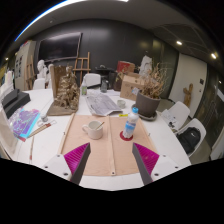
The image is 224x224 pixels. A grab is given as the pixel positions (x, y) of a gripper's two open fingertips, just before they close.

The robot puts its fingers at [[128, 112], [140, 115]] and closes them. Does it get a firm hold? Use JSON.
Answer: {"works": true}

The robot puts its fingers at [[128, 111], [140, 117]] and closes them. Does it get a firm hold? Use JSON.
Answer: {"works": true}

